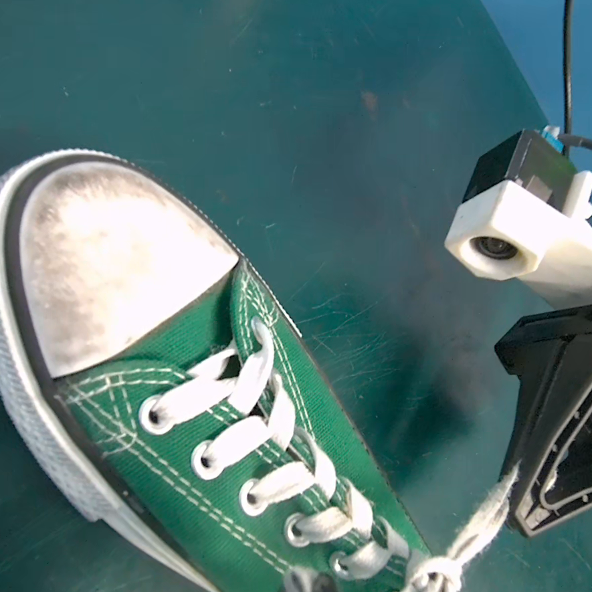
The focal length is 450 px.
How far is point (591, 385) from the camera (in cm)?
17.8
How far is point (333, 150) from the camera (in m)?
0.245
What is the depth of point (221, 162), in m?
0.198
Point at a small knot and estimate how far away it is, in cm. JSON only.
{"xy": [434, 567], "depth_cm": 12.7}
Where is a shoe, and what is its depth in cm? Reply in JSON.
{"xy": [180, 417], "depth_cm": 11.7}
